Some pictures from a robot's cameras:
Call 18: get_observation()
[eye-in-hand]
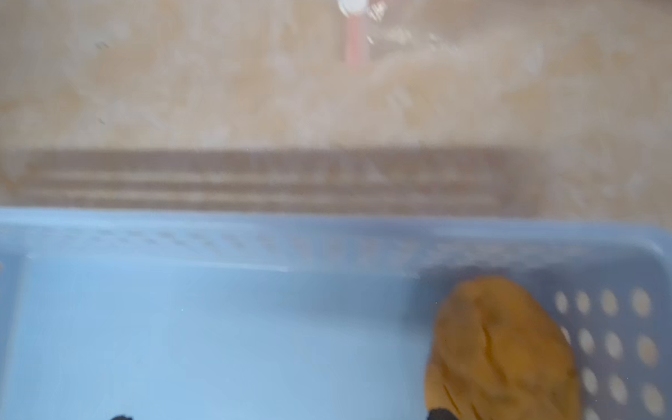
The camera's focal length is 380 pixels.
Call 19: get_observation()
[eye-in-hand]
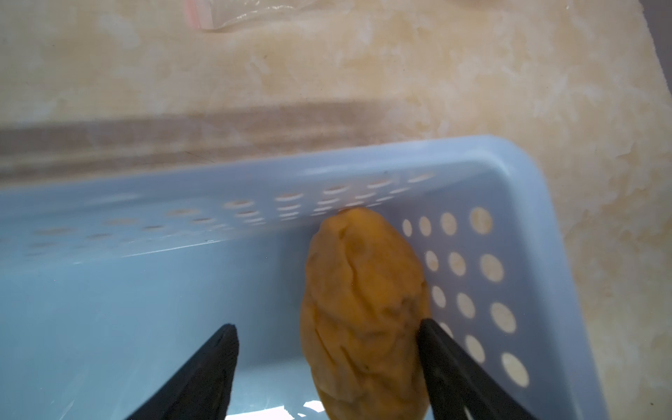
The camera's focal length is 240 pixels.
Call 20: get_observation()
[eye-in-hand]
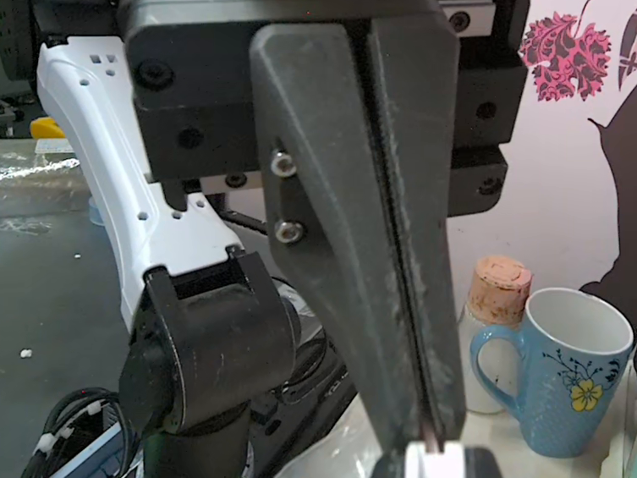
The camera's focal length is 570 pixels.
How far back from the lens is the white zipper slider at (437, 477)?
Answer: Its depth is about 3.4 inches.
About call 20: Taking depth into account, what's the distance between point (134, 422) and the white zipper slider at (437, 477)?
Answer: Looks like 12.0 inches.
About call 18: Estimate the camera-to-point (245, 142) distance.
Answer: 9.4 inches from the camera.
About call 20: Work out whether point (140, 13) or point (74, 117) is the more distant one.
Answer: Point (74, 117), by depth.
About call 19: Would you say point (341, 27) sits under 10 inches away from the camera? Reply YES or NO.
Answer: YES
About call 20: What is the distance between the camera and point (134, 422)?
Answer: About 14.3 inches from the camera.
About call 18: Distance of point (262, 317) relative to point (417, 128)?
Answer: The distance is about 5.5 inches.
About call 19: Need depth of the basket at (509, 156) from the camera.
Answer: The depth is 2.7 inches.
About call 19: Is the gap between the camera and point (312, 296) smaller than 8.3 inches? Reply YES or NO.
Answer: YES
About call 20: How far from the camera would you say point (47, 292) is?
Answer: About 23.5 inches.
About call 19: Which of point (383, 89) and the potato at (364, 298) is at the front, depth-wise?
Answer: That's the potato at (364, 298).
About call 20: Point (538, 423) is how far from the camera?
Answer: The depth is 17.0 inches.
